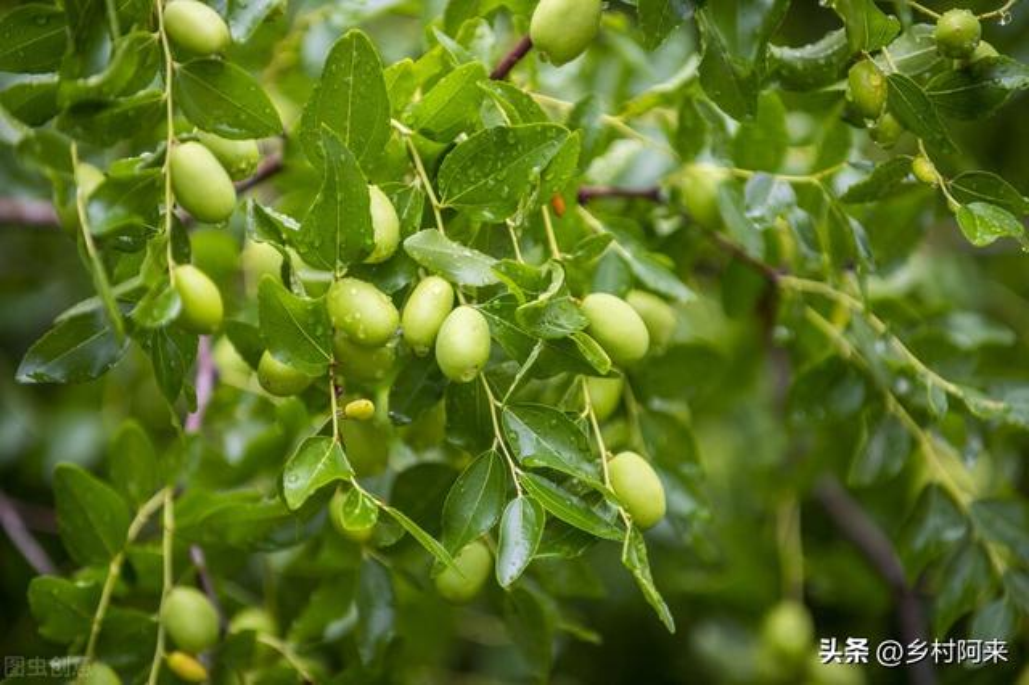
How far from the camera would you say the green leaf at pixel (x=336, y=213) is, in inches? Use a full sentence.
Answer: The distance between the lens and the green leaf at pixel (x=336, y=213) is 23.4 in.
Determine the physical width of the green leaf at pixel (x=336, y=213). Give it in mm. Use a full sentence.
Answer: The real-world width of the green leaf at pixel (x=336, y=213) is close to 20 mm.
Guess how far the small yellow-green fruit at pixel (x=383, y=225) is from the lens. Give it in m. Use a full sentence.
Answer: From the lens, the small yellow-green fruit at pixel (x=383, y=225) is about 0.606 m away.
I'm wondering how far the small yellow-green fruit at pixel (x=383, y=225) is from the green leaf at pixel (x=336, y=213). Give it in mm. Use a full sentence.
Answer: The vector from the green leaf at pixel (x=336, y=213) to the small yellow-green fruit at pixel (x=383, y=225) has a length of 19 mm.
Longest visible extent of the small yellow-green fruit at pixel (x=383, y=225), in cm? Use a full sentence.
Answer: Tip to tip, the small yellow-green fruit at pixel (x=383, y=225) measures about 2.5 cm.
